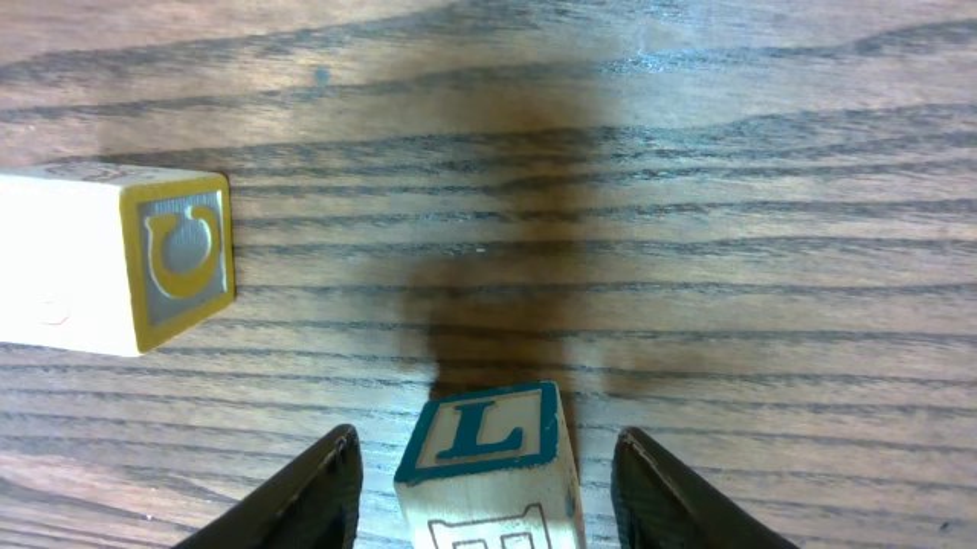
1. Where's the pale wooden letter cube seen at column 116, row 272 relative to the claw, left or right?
Left
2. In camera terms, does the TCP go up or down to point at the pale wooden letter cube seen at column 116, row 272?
Up
